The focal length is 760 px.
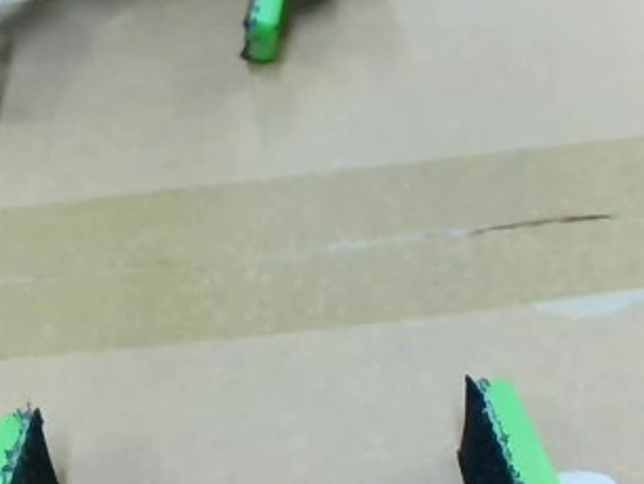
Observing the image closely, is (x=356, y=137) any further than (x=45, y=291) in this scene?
Yes

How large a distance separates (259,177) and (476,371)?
0.072 m

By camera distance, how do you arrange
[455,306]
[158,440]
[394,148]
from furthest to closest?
1. [394,148]
2. [455,306]
3. [158,440]

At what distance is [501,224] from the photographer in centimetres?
18.4

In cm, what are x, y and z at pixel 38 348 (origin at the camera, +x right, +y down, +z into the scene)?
(-6.4, 2.5, 16.6)

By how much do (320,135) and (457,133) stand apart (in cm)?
3.7

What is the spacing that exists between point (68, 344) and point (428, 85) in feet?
0.392

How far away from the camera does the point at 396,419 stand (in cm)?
15.3

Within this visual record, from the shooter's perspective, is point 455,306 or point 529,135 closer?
point 455,306

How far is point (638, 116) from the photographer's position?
204 millimetres

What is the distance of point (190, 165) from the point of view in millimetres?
194

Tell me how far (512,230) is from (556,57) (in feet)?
0.223

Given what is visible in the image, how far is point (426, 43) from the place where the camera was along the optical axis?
8.80 inches

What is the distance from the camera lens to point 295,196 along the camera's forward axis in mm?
188

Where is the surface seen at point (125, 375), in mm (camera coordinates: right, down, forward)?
(-42, 29, 160)

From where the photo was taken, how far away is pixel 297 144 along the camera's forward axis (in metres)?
0.201

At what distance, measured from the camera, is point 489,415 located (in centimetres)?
12.3

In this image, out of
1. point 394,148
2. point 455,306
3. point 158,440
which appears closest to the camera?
point 158,440

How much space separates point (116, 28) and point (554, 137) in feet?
0.454

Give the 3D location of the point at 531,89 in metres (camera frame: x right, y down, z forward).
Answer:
(0.060, -0.043, 0.211)

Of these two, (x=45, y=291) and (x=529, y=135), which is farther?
(x=529, y=135)

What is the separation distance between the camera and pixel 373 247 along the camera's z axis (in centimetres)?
17.9

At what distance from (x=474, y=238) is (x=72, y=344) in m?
0.097
